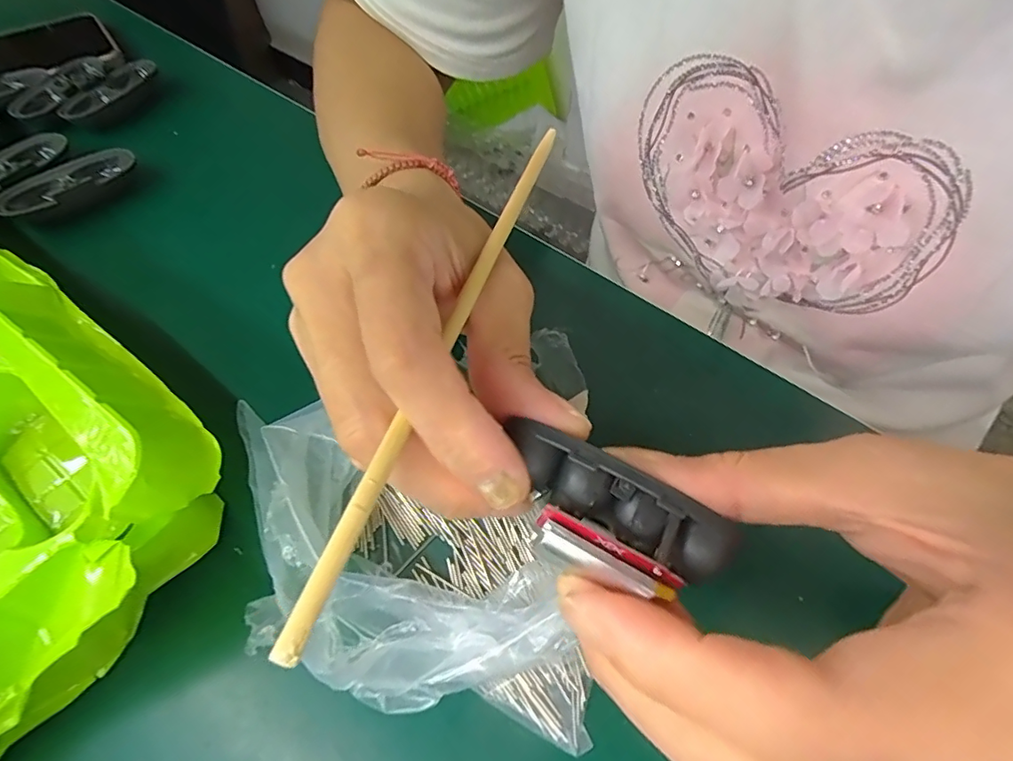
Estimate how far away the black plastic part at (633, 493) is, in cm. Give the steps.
Endpoints: (503, 426), (733, 554)
Actual size ≈ 6.5 cm
Size in pixels = √((733 - 503)² + (554 - 426)²) = 263 px
Focal length ≈ 510 px
Depth = focal length × actual size / size in pixels = 510 × 6.5 / 263 = 12.6 cm
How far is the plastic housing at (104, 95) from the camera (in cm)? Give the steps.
Endpoints: (66, 121), (155, 64)
Actual size ≈ 6.8 cm
Size in pixels = √((155 - 66)² + (121 - 64)²) = 106 px
Depth = focal length × actual size / size in pixels = 510 × 6.8 / 106 = 32.7 cm
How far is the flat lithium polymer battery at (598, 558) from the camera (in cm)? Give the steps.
Endpoints: (535, 523), (682, 586)
Actual size ≈ 3.7 cm
Size in pixels = √((682 - 535)² + (586 - 523)²) = 160 px
Depth = focal length × actual size / size in pixels = 510 × 3.7 / 160 = 11.8 cm
